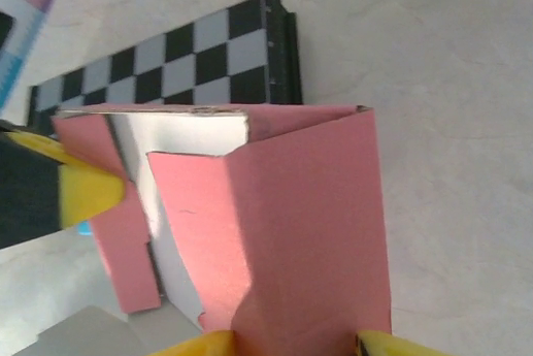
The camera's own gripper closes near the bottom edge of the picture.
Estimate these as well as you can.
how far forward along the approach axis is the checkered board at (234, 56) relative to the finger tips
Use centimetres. Around 34.5 centimetres
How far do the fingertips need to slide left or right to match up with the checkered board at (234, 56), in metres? Left by 0.055 metres
